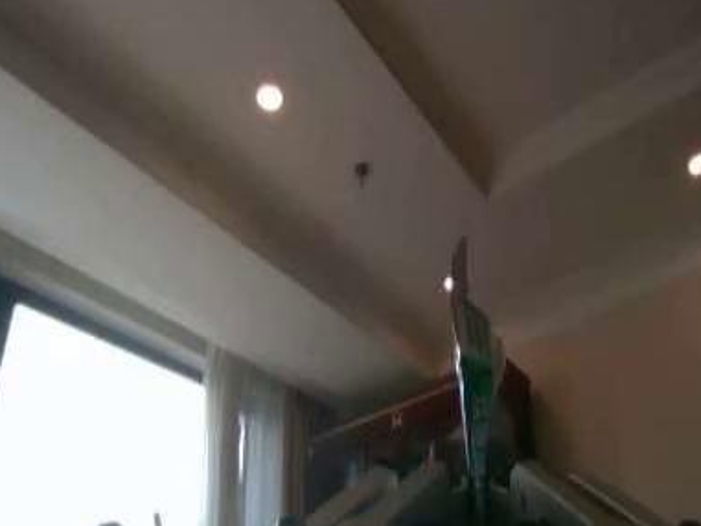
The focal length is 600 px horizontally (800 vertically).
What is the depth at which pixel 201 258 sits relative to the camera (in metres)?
3.231

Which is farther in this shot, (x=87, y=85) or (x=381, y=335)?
(x=381, y=335)

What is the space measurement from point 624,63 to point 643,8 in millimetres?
240

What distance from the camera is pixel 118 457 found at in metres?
3.710

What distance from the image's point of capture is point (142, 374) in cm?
398.6

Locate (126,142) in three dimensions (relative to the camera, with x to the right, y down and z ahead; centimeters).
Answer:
(-95.2, -39.2, 274.4)

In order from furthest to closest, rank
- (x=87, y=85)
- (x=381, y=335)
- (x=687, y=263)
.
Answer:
1. (x=381, y=335)
2. (x=687, y=263)
3. (x=87, y=85)

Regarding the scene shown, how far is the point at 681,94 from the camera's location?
2.552 metres

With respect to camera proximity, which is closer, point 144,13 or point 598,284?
point 144,13

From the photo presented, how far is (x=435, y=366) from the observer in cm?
416.5

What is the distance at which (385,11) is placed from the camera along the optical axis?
2537mm

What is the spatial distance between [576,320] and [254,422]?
7.337 feet

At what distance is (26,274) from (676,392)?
3.549 m

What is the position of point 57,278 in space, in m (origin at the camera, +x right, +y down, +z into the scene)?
(-1.568, 0.061, 3.519)

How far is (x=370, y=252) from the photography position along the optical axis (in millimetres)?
3485

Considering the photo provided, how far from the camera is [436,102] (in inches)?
112.18

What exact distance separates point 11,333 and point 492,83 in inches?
106.07

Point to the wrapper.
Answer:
(471, 368)
